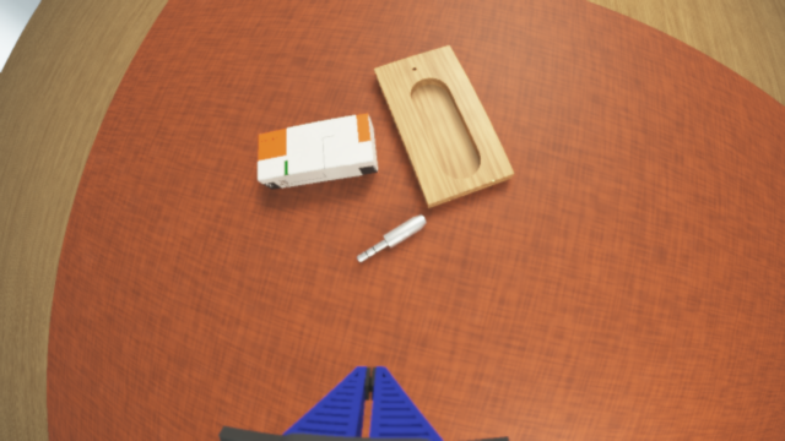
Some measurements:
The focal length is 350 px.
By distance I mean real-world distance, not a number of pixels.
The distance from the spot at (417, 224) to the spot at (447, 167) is 2.5 in.
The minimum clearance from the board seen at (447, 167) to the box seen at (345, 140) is 0.8 in.
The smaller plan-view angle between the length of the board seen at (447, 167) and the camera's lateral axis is 71°.
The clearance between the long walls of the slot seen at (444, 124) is 1.5 in.
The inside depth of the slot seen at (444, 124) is 0.5 in.
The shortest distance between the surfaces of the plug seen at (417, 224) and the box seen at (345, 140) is 2.1 in.
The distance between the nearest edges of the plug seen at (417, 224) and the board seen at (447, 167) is 0.4 in.
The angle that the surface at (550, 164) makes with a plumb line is 90°.
